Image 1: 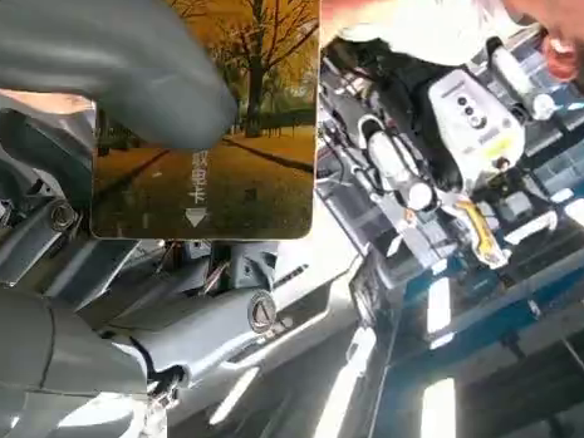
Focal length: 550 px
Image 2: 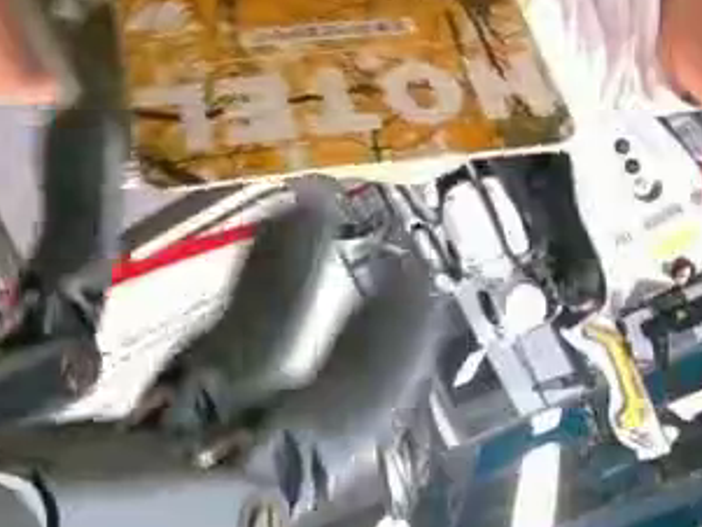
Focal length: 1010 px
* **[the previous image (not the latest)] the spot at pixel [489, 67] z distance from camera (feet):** 6.9
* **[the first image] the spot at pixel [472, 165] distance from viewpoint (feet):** 6.2
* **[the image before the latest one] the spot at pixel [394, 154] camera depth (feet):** 6.4
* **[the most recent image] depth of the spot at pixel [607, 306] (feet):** 6.4
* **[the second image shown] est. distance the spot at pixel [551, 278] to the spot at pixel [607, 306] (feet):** 0.4
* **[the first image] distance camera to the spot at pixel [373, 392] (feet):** 13.3
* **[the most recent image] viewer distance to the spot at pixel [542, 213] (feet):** 6.4
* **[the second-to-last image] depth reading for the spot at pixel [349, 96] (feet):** 7.0
